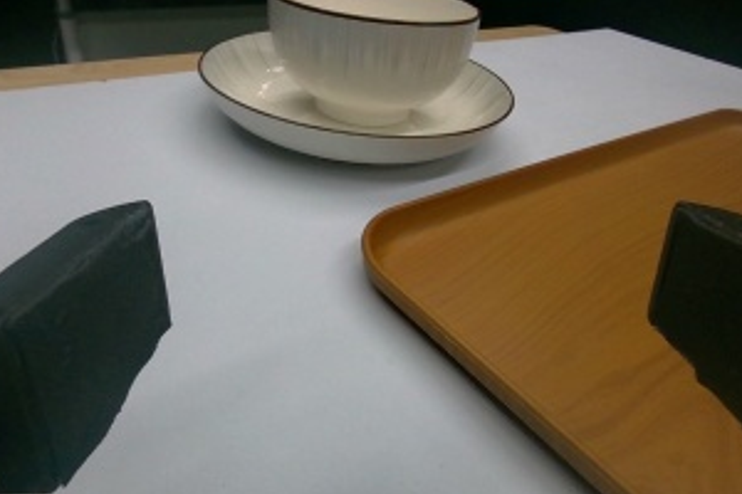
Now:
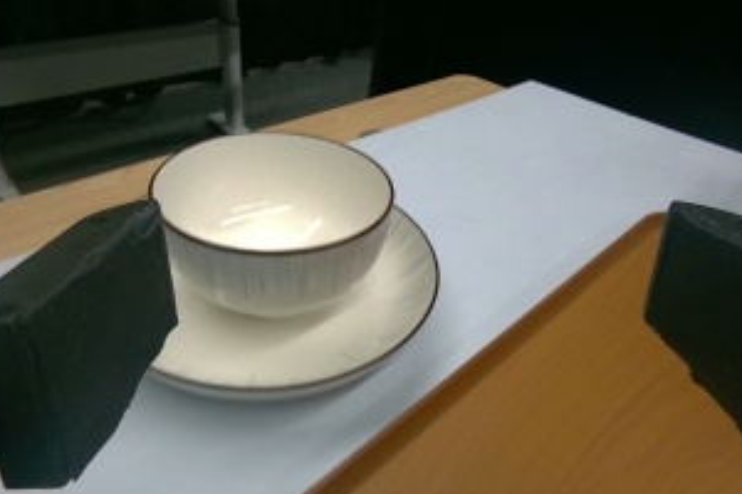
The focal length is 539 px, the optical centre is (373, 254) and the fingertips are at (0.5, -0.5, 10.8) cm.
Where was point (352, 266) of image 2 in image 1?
[440, 57]
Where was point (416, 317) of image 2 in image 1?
[492, 118]
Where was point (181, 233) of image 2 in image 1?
[290, 2]
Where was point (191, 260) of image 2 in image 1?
[301, 29]
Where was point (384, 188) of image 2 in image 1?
[468, 9]
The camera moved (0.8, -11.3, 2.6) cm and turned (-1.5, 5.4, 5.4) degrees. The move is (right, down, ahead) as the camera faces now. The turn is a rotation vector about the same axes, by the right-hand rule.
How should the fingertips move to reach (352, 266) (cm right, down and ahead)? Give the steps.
Same point in image 1: (440, 57)
Lens distortion: small
With the camera's turn undone = (440, 57) rotated by (1.5, -5.4, -5.4) degrees = (370, 39)
Parallax in y = 39 - 266 = -227 px
Pixels from centre = 39 - 254 = -215 px
Depth = (focal length * move down - pixels from centre * move ahead) / parallax = (539 * (-11.3) - (-215) * 2.6) / (-227) = (-6090.7 - (-559)) / (-227) = -5531.7 / (-227) = 24.4 cm
Right of the camera = (x - centre x) * depth / focal length = (352 - 373) * 24.4 / 539 = -1.0 cm
Down from the camera = (y - centre y) * depth / focal length = (266 - 254) * 24.4 / 539 = 0.5 cm
Offset = (right, down, depth) - fingertips = (-1.0, 0.5, 24.4) - (0.5, -0.5, 10.8) = (-1.5, 1.0, 13.6) cm
Between the fingers? no
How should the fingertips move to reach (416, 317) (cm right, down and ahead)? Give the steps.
Same point in image 1: (492, 118)
Lens distortion: small
With the camera's turn undone = (492, 118) rotated by (1.5, -5.4, -5.4) degrees = (427, 97)
Parallax in y = 97 - 317 = -220 px
Pixels from centre = 97 - 254 = -157 px
Depth = (focal length * move down - pixels from centre * move ahead) / parallax = (539 * (-11.3) - (-157) * 2.6) / (-220) = (-6090.7 - (-408.2)) / (-220) = -5682.5 / (-220) = 25.8 cm
Right of the camera = (x - centre x) * depth / focal length = (416 - 373) * 25.8 / 539 = 2.1 cm
Down from the camera = (y - centre y) * depth / focal length = (317 - 254) * 25.8 / 539 = 3.0 cm
Offset = (right, down, depth) - fingertips = (2.1, 3.0, 25.8) - (0.5, -0.5, 10.8) = (1.6, 3.5, 15.0) cm
Between the fingers? no
